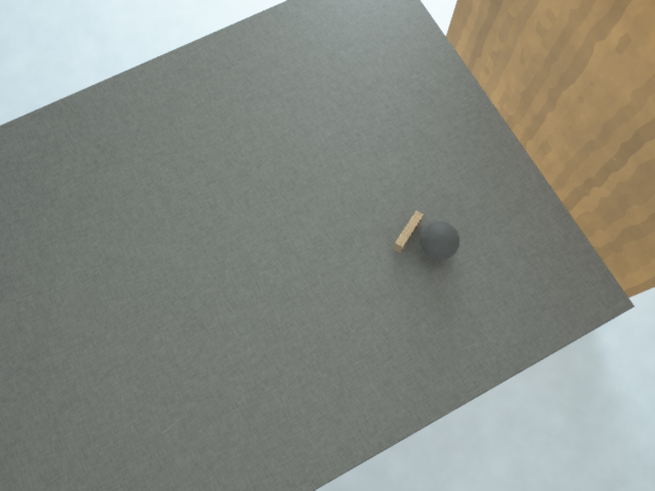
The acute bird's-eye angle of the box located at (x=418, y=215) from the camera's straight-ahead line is 33 degrees.
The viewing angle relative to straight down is 17 degrees.
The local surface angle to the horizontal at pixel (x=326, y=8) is 0 degrees.
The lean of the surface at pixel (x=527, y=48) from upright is 0 degrees.
